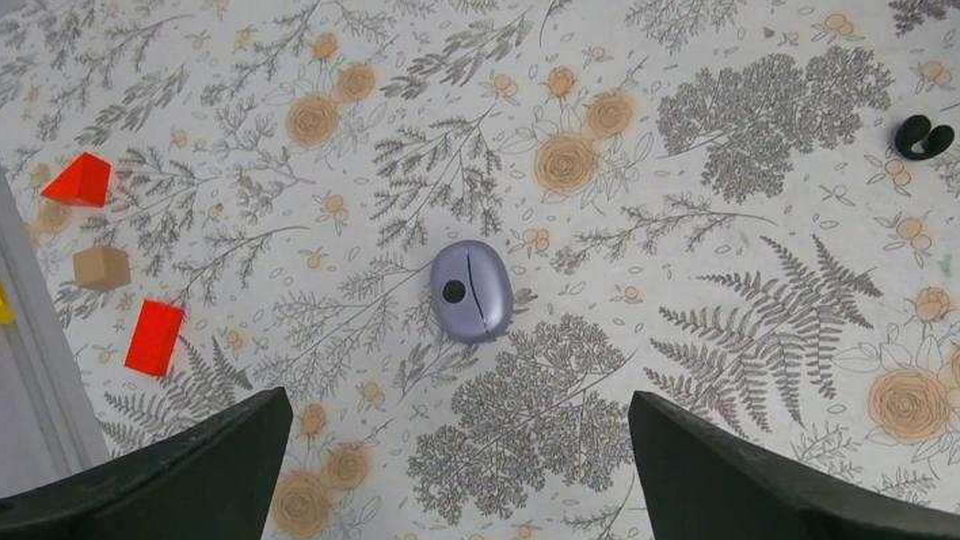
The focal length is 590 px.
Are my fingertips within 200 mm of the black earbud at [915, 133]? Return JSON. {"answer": false}
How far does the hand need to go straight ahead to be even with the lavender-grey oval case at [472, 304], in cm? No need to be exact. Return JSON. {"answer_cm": 15}
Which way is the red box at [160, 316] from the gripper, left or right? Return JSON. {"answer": "left"}
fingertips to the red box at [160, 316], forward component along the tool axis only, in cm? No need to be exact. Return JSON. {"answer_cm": 19}
